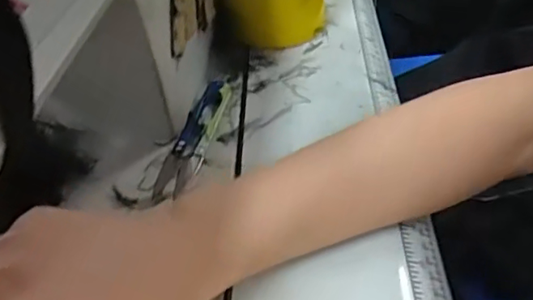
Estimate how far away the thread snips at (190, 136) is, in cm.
37.2
